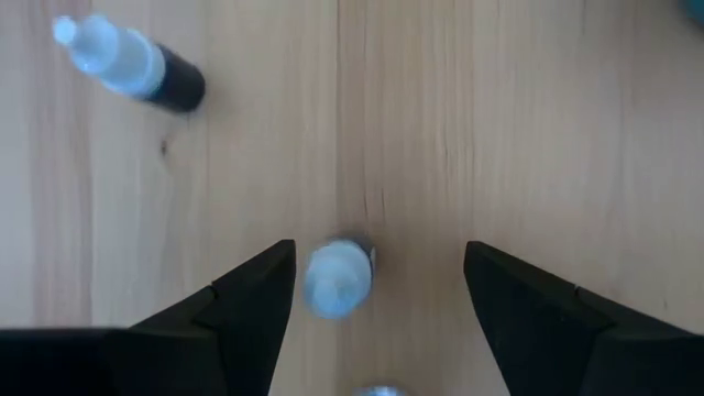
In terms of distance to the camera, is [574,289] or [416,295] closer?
[574,289]

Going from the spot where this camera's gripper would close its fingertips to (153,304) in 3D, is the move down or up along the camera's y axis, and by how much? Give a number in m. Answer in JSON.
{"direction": "down", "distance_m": 0.022}

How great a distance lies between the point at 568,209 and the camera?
11.8 cm

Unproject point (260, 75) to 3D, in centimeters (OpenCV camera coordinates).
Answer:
(-3.2, -4.4, 12.8)

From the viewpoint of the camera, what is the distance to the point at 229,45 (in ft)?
0.425

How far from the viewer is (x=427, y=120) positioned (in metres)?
0.122

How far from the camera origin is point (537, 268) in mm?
84

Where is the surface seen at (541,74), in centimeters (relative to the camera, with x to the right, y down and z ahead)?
(6.4, -4.1, 11.9)

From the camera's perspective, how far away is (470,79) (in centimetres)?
12.1

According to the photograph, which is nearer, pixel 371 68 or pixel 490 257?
pixel 490 257

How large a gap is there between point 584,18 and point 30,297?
226 millimetres

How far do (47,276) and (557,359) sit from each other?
172 mm

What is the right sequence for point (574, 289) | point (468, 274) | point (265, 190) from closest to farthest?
point (574, 289)
point (468, 274)
point (265, 190)

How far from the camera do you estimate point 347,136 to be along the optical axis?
0.125 m

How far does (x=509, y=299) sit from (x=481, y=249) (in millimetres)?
19

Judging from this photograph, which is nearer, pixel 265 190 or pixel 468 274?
pixel 468 274

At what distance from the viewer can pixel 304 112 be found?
0.127 m

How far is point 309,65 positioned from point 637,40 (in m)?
0.109

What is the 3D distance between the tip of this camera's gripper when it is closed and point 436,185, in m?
0.032

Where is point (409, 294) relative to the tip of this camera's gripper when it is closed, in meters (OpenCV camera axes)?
(0.010, 0.015, 0.014)

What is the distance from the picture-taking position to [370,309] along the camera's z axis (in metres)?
0.125

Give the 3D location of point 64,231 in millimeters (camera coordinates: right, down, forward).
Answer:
(-110, 14, 137)

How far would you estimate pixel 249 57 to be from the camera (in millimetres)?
129

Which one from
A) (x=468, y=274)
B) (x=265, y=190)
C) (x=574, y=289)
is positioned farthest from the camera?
(x=265, y=190)

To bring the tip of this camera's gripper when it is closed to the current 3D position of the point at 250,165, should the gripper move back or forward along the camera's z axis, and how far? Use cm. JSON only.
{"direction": "forward", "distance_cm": 2.0}

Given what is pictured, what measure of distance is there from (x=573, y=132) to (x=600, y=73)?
0.069 ft
